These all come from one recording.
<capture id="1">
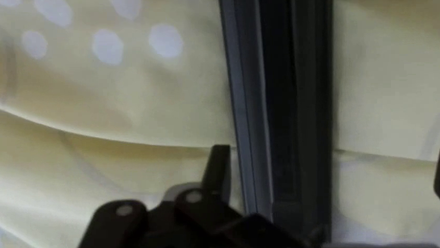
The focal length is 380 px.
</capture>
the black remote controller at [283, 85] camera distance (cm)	16.2
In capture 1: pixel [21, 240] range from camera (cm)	24.3
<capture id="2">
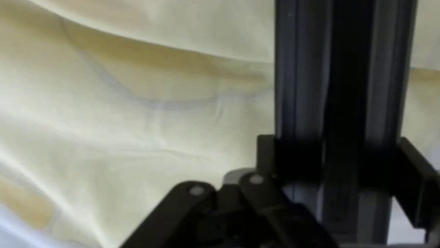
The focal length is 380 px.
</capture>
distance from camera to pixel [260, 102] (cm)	19.8
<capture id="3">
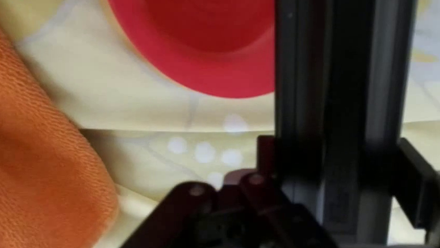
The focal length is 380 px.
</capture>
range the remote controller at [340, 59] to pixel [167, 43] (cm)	11.4
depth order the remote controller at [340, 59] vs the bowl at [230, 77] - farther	bowl
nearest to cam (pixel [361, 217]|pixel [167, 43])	pixel [361, 217]
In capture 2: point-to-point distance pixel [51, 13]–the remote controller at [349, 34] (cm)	13.4
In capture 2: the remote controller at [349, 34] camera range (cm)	12.1
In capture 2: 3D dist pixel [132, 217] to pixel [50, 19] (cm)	11.5
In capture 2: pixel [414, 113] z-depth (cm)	19.8
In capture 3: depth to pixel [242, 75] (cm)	21.5
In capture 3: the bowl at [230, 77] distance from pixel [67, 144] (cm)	10.3
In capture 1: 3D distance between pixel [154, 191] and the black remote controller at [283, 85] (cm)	9.2
